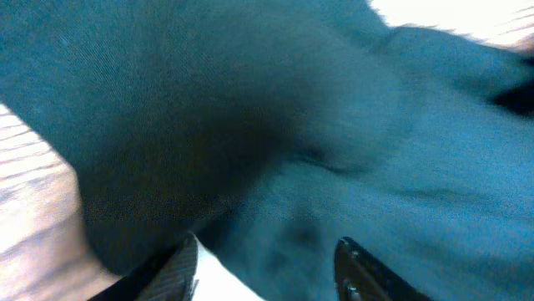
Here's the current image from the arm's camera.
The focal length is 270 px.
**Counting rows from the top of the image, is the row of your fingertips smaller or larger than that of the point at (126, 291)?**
smaller

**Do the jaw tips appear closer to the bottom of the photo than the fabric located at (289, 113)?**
yes

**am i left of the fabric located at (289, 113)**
yes

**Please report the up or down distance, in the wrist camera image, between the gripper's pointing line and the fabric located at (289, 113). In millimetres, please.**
34 up

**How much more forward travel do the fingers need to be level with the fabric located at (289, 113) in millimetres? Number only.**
47

